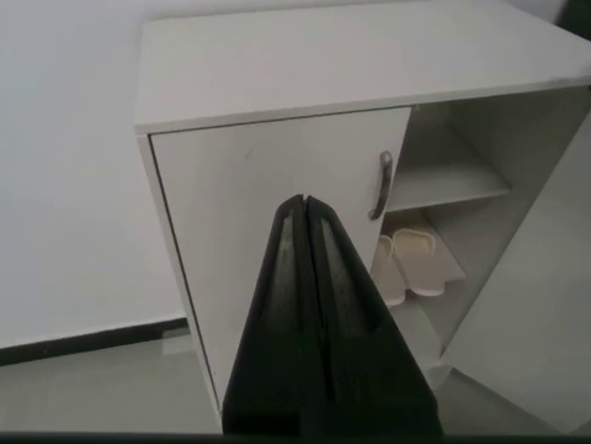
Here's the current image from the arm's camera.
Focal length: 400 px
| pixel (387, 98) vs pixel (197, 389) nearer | pixel (387, 98) |
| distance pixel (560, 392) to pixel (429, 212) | 16.6 inches |
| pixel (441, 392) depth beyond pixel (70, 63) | 18.3 inches |
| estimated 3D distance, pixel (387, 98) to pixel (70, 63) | 18.1 inches |
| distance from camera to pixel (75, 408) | 36.6 inches |
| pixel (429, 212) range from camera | 36.4 inches |
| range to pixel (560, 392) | 30.5 inches |
